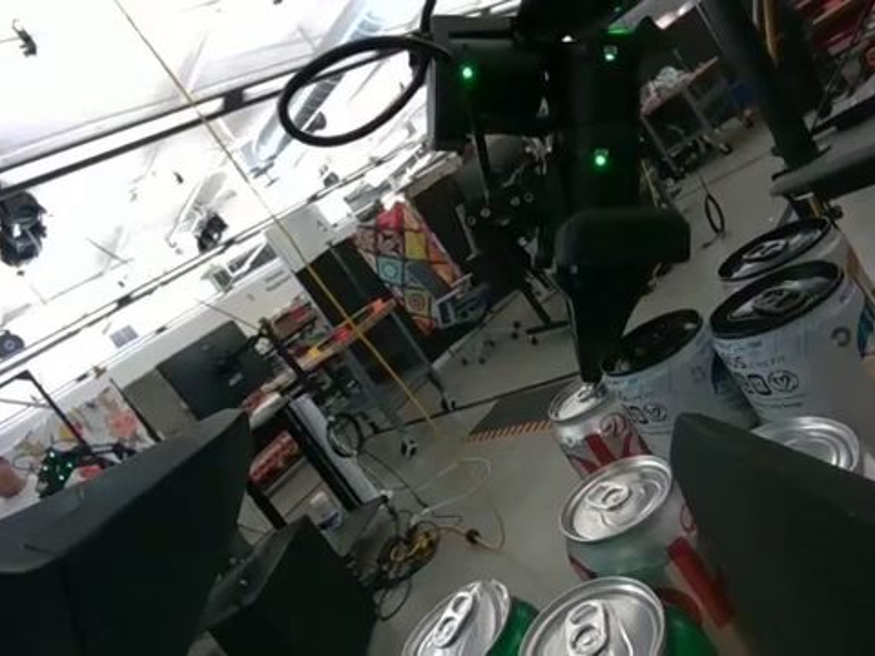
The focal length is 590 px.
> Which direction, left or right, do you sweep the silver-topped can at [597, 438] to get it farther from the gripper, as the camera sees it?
Right
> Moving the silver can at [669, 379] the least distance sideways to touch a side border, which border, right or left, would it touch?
Right
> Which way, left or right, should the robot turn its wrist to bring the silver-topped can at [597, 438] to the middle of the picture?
Right
